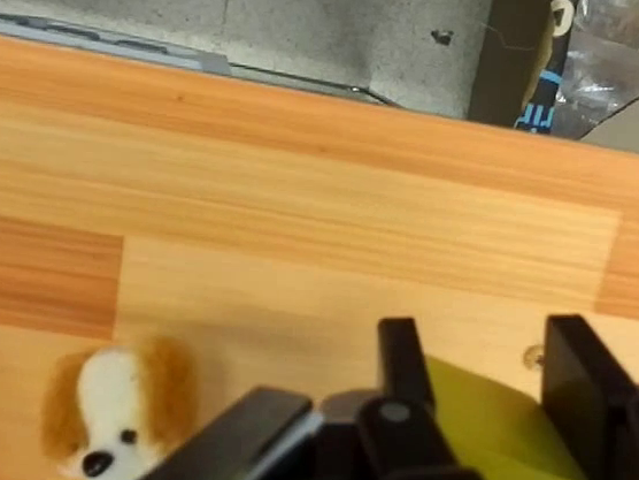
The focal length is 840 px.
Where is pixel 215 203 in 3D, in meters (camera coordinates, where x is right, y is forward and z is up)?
(-0.028, 0.229, 0.010)

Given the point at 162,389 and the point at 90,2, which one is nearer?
the point at 162,389

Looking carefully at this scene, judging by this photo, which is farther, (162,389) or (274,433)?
(162,389)

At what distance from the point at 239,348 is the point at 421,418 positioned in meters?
0.12

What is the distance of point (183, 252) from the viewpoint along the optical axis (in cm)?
23.2

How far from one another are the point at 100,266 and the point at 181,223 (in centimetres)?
2.5

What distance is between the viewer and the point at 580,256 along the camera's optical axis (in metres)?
0.23

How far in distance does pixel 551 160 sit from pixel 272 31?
1.944 feet

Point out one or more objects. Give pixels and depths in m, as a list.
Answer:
- small tan-and-white toy dog (116,413): 0.207 m

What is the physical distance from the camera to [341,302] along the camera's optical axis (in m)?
0.24

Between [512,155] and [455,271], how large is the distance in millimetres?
35

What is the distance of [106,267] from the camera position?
0.23 metres

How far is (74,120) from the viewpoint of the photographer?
223 mm

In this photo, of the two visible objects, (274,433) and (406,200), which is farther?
(406,200)

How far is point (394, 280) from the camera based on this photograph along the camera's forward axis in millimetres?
235

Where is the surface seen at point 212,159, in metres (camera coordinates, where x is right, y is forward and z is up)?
(-0.028, 0.226, 0.021)

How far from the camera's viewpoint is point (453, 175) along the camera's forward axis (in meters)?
0.23

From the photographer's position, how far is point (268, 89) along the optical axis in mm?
223
